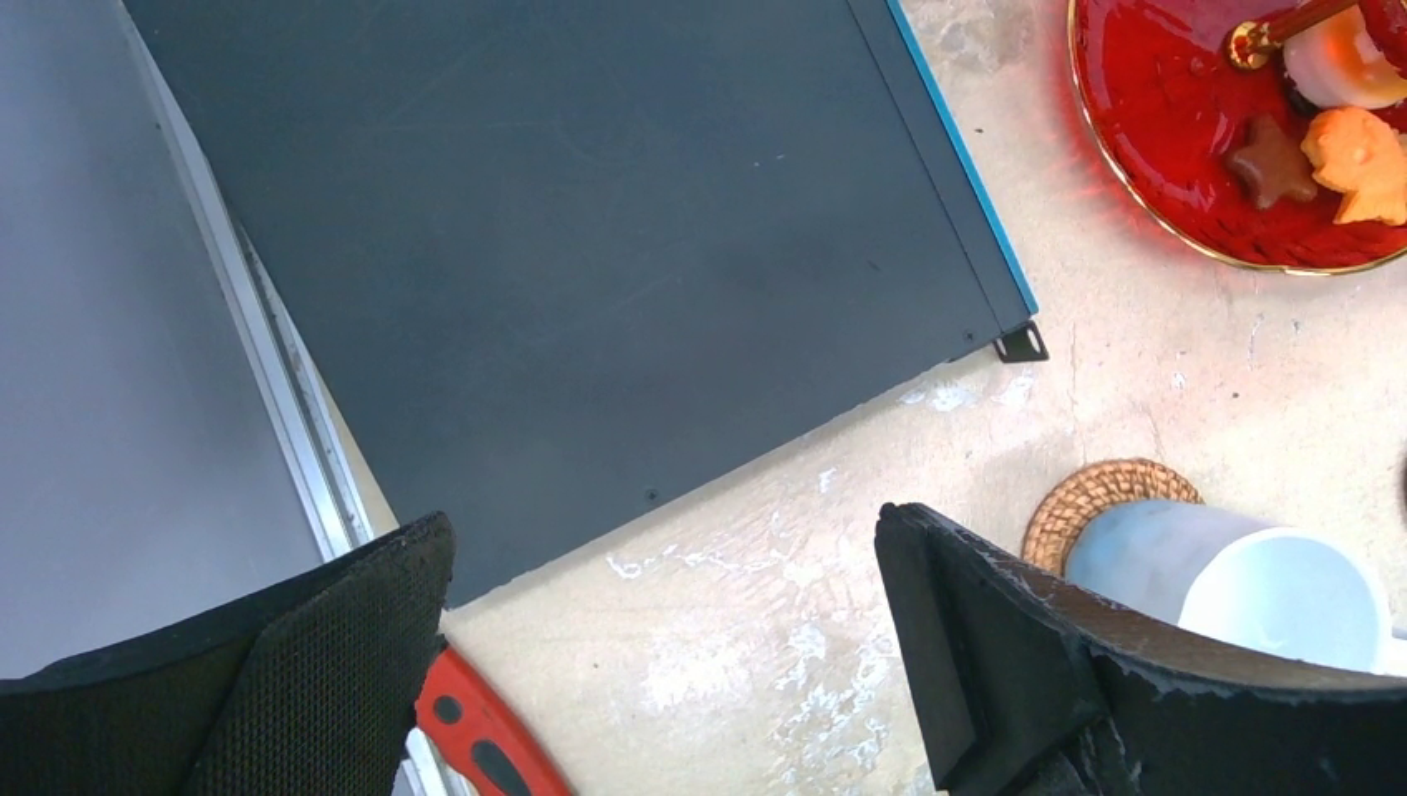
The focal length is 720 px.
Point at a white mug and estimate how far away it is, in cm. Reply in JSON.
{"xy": [1243, 579], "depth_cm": 31.7}
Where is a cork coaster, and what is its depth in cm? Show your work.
Location: (1115, 481)
Edges: (1023, 547), (1170, 471)
Size in pixels = sqrt((1170 - 1023)^2 + (547 - 471)^2) = 165 px
Physical size ≈ 8.7 cm
Distance = focal length * physical size / size in pixels = 720 * 8.7 / 165 = 38.0 cm
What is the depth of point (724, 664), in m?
0.35
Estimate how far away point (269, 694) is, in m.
0.08
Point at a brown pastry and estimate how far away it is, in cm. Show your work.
Location: (1268, 161)
Edges: (1246, 185), (1298, 146)
Size in pixels = sqrt((1298 - 1246)^2 + (185 - 146)^2) = 65 px
Physical size ≈ 3.2 cm
Distance = focal length * physical size / size in pixels = 720 * 3.2 / 65 = 35.4 cm
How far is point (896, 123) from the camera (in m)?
0.31
